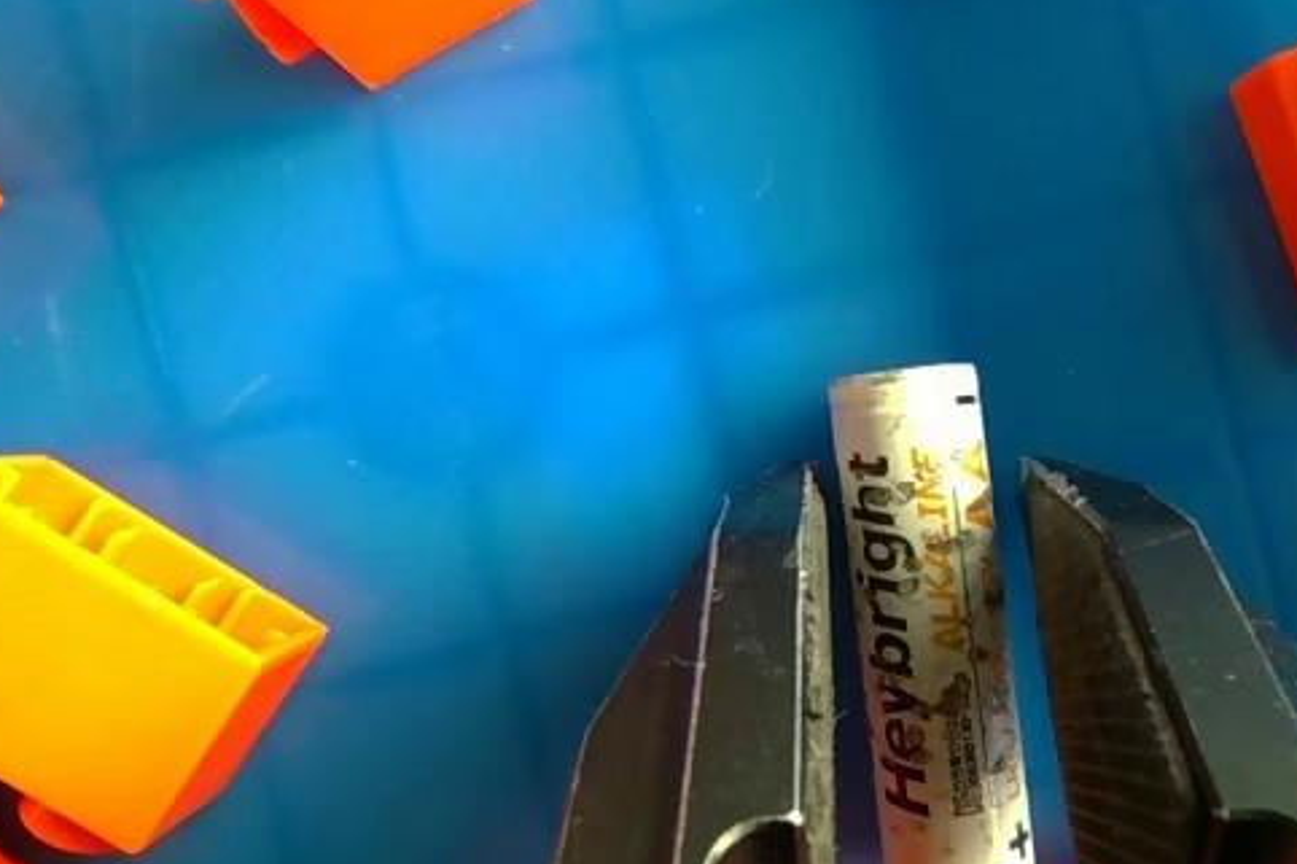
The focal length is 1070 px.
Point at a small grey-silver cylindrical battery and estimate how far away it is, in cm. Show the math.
Location: (935, 628)
Opposite edges: (860, 647), (1001, 630)
Apparent size = sqrt((1001 - 860)**2 + (647 - 630)**2) = 142 px
Actual size ~ 1.3 cm
Depth = focal length * actual size / apparent size = 1070 * 1.3 / 142 = 9.8 cm
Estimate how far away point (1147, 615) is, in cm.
6.9
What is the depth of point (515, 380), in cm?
10.0
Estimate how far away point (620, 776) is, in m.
0.06
